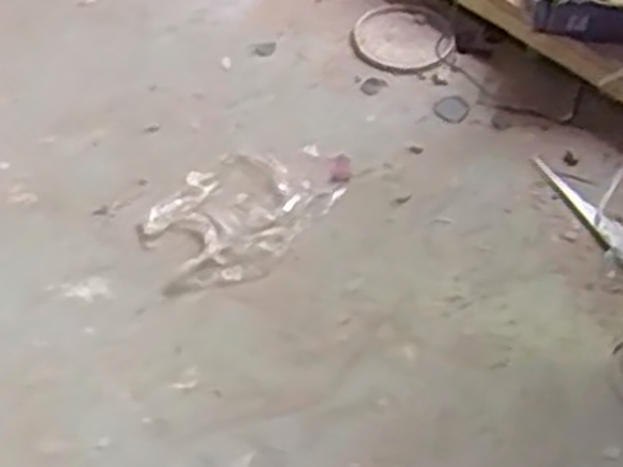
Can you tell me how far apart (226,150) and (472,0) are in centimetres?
42.7

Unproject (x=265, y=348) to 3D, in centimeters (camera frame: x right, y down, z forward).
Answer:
(-5.1, 12.9, 109.4)

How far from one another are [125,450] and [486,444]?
369 millimetres

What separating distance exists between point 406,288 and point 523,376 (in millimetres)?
174

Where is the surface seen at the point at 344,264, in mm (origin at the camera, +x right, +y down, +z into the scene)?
(40, 37, 1162)

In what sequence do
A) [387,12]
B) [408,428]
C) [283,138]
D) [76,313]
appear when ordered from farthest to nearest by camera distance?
[387,12]
[283,138]
[76,313]
[408,428]

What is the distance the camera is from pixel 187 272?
1.144 meters

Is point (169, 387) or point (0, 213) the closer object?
point (169, 387)

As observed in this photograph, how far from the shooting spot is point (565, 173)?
4.142ft

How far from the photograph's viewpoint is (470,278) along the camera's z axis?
114.0 centimetres

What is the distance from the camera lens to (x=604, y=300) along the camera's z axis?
1.106 m

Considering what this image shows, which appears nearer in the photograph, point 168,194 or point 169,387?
point 169,387

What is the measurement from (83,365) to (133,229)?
0.193 meters

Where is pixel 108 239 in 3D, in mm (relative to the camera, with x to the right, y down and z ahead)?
(-244, 7, 1174)

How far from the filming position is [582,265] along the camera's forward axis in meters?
1.138

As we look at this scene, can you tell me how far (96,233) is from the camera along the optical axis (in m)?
1.184

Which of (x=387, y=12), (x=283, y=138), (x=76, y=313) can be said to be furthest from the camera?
(x=387, y=12)

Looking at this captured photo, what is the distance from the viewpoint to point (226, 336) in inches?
43.42

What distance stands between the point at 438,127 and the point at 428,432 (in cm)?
47.9

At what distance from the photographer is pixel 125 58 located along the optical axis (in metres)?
1.426

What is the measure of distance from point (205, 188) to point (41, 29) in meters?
0.463

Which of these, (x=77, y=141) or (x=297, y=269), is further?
(x=77, y=141)

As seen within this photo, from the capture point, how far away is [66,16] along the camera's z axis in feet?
4.881
